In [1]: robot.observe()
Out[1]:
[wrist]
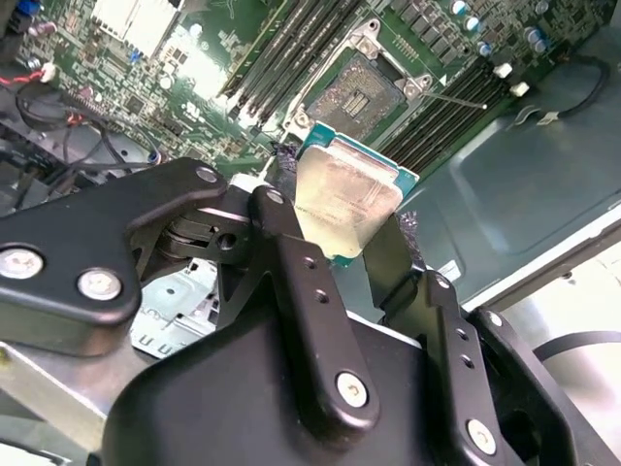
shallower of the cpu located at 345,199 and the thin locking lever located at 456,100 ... The cpu.
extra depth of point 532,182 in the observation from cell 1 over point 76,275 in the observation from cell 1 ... 7 inches.
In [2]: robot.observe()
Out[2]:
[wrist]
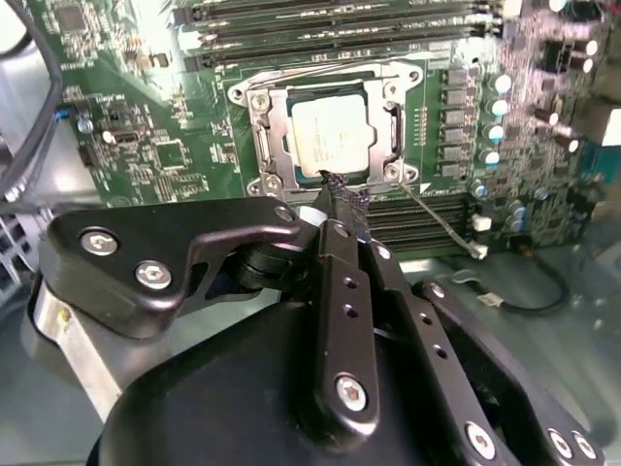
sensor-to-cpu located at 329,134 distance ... 8 inches.
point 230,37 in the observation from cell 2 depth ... 7 inches.
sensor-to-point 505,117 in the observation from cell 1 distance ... 12 inches.
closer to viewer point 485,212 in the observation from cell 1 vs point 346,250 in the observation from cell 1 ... Point 346,250 in the observation from cell 1.
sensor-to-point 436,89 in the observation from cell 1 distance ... 11 inches.
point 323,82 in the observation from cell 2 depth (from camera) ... 8 inches.
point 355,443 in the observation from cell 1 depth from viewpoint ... 2 inches.
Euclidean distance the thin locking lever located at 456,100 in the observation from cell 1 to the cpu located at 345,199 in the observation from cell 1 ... 8 inches.
